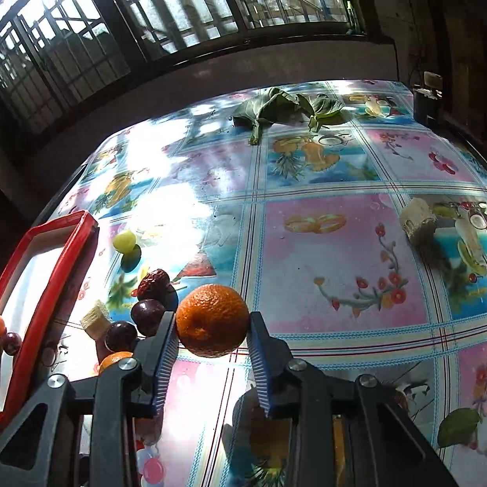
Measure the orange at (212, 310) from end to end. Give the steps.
Actual size ≈ 3.5 cm
Endpoints: (212, 284), (212, 357)
Size in the image = 357 - 284 = 73 px
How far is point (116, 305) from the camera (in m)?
0.207
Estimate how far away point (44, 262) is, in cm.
31.2
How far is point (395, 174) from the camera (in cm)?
18.4
